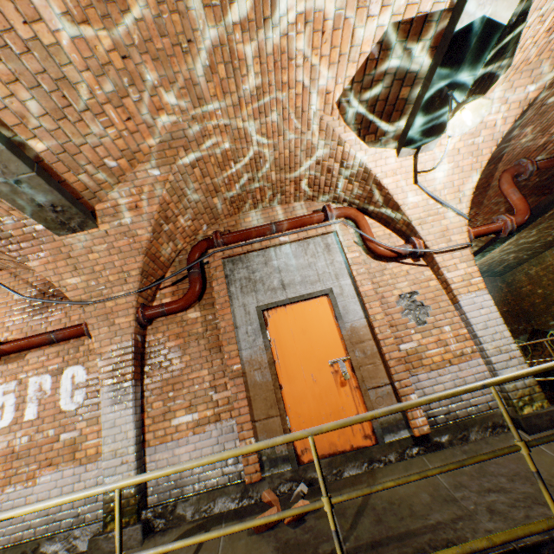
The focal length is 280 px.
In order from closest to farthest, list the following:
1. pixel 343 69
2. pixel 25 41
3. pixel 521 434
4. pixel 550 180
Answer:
pixel 25 41 → pixel 343 69 → pixel 521 434 → pixel 550 180

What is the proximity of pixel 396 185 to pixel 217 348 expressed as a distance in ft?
12.2

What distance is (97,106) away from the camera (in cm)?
283

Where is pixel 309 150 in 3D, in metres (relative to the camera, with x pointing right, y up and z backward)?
(0.48, 1.88, -4.11)

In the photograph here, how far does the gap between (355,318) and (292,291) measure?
41.8 inches

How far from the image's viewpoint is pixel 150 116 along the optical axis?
312 centimetres

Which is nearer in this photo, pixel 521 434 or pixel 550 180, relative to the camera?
pixel 521 434

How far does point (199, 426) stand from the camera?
385 centimetres

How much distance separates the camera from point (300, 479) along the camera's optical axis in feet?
11.4

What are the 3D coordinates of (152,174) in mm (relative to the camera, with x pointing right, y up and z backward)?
(-1646, 1359, -3670)

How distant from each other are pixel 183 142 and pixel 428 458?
195 inches

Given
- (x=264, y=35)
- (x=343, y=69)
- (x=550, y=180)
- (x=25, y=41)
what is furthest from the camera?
(x=550, y=180)

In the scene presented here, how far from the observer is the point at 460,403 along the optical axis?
3.79 metres

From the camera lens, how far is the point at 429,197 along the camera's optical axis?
4383 millimetres

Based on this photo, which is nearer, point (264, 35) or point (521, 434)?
point (264, 35)

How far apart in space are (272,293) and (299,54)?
3055mm

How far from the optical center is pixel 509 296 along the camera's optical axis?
1441cm

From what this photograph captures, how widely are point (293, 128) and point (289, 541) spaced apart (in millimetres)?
4781

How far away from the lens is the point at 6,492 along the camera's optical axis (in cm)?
367

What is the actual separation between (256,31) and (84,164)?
2.38m

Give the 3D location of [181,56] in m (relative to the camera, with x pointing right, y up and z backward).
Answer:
(-0.94, 2.17, -2.73)

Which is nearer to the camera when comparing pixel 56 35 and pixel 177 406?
pixel 56 35

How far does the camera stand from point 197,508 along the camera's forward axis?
341 cm
